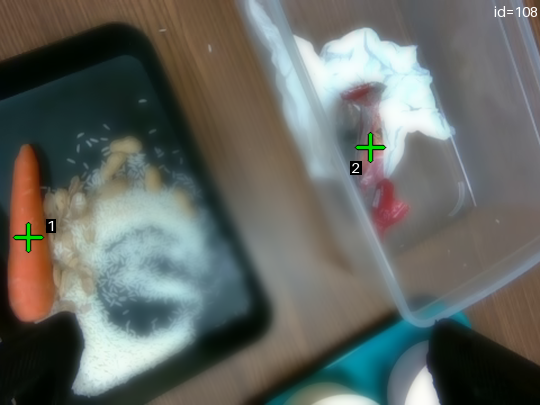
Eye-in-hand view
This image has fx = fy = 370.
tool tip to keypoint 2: 244 mm
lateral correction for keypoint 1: Left
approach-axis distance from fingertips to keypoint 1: 162 mm
